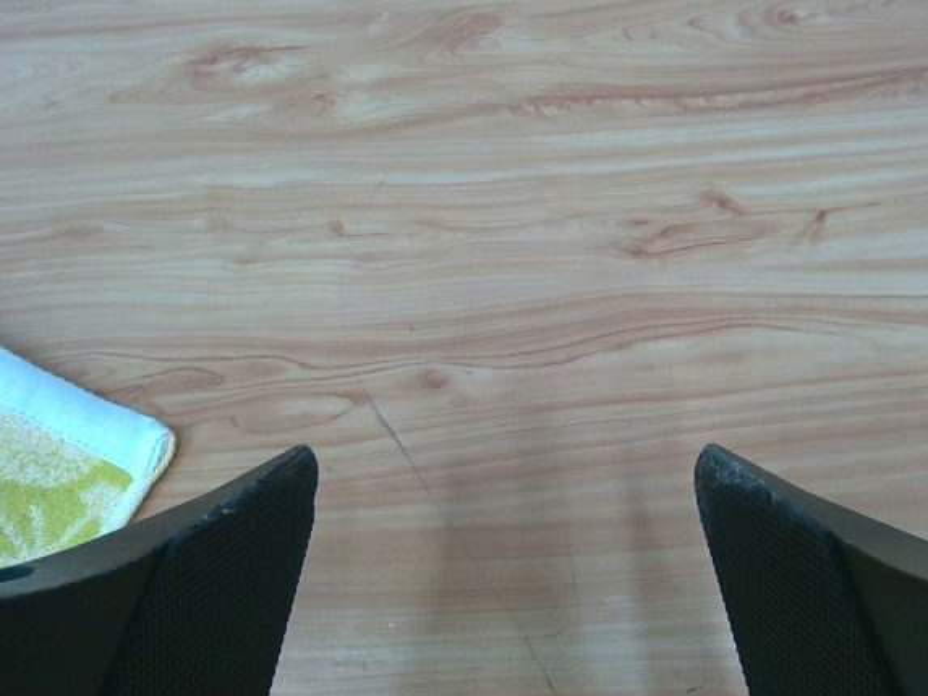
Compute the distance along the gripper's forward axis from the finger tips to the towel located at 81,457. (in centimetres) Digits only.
3.9
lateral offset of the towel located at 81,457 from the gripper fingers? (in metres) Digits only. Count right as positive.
-0.148
